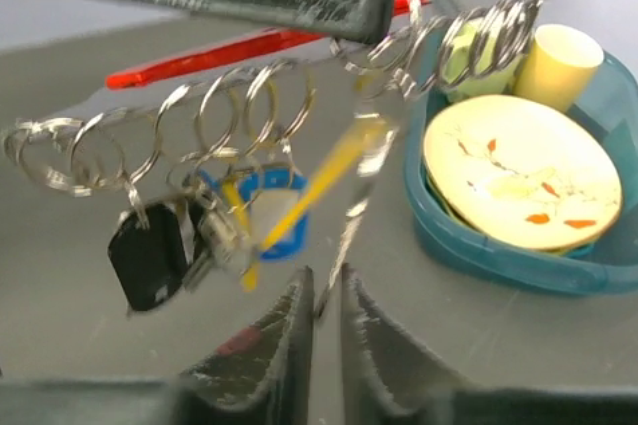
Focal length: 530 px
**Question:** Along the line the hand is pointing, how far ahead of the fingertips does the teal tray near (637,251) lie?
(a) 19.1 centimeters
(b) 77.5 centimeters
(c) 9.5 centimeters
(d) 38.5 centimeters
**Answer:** a

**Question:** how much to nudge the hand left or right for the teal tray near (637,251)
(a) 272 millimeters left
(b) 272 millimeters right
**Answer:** b

